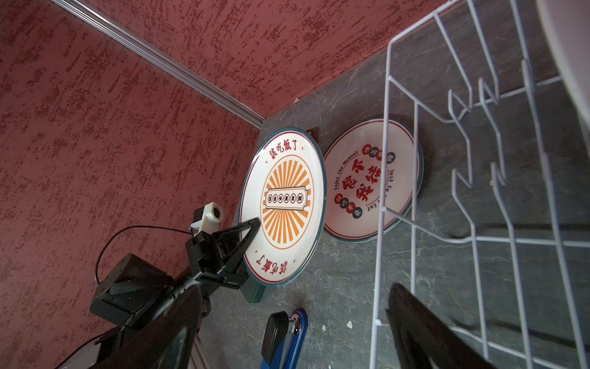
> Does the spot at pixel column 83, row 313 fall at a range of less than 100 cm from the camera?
Yep
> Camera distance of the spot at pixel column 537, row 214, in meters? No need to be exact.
I'd estimate 0.19 m.
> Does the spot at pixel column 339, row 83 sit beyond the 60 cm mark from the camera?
Nope
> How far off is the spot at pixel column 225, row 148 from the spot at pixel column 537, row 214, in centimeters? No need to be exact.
Around 77 cm, point to point.
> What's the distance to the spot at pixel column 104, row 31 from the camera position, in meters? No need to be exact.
About 0.58 m.
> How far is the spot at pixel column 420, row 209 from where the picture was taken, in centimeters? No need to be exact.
Estimated at 27 cm.
